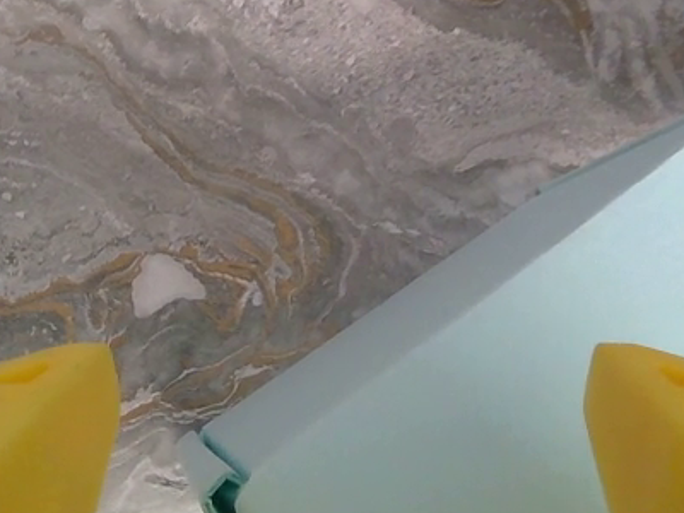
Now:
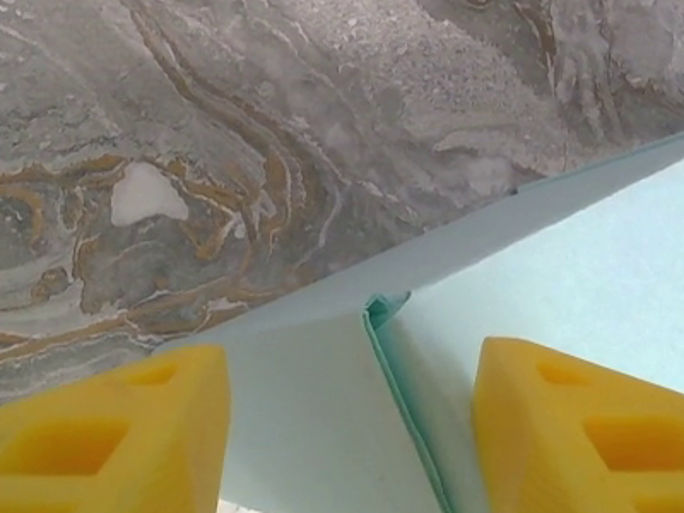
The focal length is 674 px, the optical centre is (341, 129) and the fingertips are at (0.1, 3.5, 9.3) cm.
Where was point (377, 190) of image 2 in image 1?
[395, 228]
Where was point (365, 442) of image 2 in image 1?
out of view
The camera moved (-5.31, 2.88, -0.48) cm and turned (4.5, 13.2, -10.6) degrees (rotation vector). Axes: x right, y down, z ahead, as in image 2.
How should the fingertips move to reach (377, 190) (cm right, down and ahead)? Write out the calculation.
In image 1: (395, 228)
Lens distortion: small
Without the rotation = (395, 228) rotated by (-4.5, -13.2, 10.6) degrees = (214, 278)
Parallax in x = 214 − 377 = -163 px
Pixels from centre = 214 − 341 = -127 px
Depth = (focal length × move right − pixels from centre × move ahead) ÷ parallax = (674 × (-5.31) − (-127) × (-0.48)) ÷ (-163) = (-3578.94 − 60.96) ÷ (-163) = -3639.9 ÷ (-163) = 22.3 cm
Right of the camera = (x − centre x) × depth ÷ focal length = (377 − 341) × 22.3 ÷ 674 = 1.2 cm
Down from the camera = (y − centre y) × depth ÷ focal length = (190 − 129) × 22.3 ÷ 674 = 2.0 cm
From the fingertips = (right, down, depth) − fingertips = (1.2, 2.0, 22.3) − (0.1, 3.5, 9.3) = (1.1, -1.5, 13.0) cm
Between the fingers? no
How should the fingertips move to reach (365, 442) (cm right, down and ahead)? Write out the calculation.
In image 1: out of view, so can't triangulate
Estimated depth ≈ 10.3 cm
Right of the camera = (x − centre x) × depth ÷ focal length = (365 − 341) × 10.3 ÷ 674 = 0.4 cm
Down from the camera = (y − centre y) × depth ÷ focal length = (442 − 129) × 10.3 ÷ 674 = 4.8 cm
From the fingertips = (right, down, depth) − fingertips = (0.4, 4.8, 10.3) − (0.1, 3.5, 9.3) = (0.3, 1.3, 1.0) cm
Between the fingers? maybe
